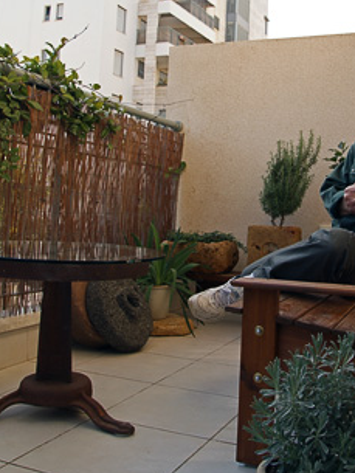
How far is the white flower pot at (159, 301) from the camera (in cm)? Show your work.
Endpoints: (159, 285), (159, 320)
Physical size: about 24.1 cm
Size in pixels = 320 - 285 = 35 px
Focal length: about 580 px
Distance = focal length * physical size / size in pixels = 580 * 24.1 / 35 = 399.4 cm
